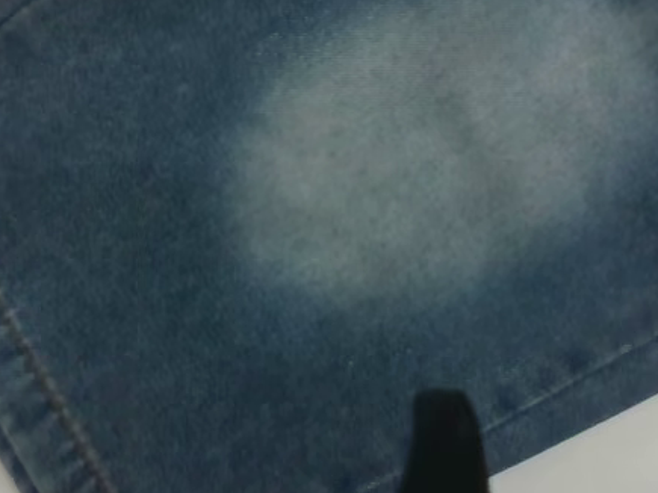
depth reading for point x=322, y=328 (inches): 11
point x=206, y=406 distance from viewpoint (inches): 11
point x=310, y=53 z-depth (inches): 10
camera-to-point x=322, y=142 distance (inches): 11
